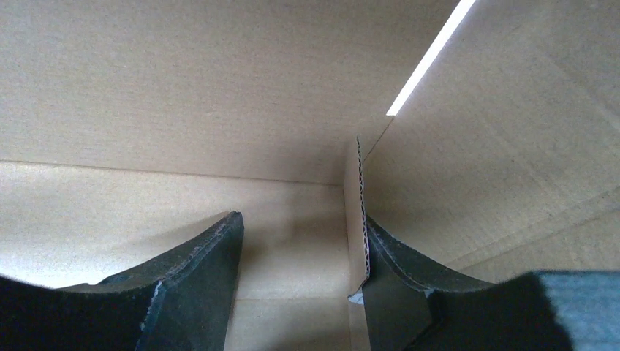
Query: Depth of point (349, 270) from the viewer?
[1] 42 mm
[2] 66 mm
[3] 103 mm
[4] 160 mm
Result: 4
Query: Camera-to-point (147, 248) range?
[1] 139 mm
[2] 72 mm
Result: 1
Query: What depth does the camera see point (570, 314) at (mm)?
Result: 32 mm
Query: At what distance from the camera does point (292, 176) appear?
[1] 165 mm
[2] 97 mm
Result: 1
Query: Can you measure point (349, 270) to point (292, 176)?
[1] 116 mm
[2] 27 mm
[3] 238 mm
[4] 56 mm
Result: 4
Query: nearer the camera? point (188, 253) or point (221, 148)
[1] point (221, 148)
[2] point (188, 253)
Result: 2
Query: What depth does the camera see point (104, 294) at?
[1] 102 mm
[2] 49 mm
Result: 2
